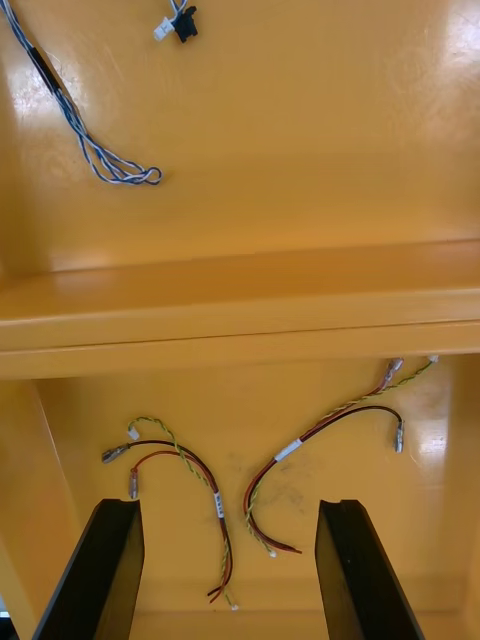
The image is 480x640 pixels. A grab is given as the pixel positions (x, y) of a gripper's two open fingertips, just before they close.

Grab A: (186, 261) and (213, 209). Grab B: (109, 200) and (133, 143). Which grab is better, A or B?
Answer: B

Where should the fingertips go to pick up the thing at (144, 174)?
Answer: [[117, 204], [122, 146]]

